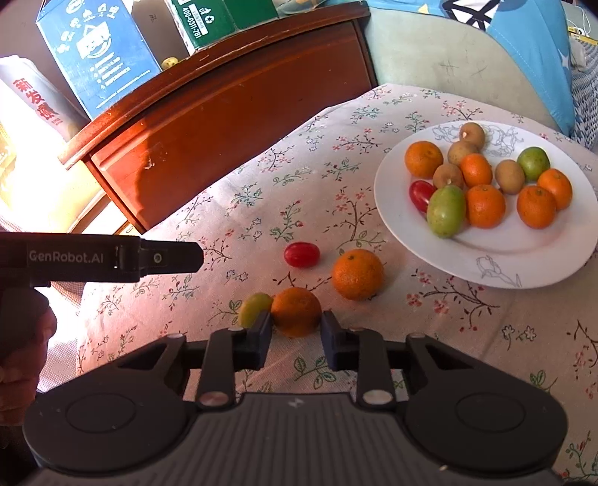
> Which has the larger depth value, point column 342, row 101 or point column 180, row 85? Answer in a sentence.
It would be point column 342, row 101.
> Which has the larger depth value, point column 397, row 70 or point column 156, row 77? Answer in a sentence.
It would be point column 397, row 70.
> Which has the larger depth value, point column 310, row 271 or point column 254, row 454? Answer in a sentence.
It would be point column 310, row 271.
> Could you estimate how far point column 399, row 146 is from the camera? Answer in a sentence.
Point column 399, row 146 sits about 246 millimetres away.
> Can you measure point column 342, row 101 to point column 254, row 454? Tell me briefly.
About 459 millimetres, straight-line.
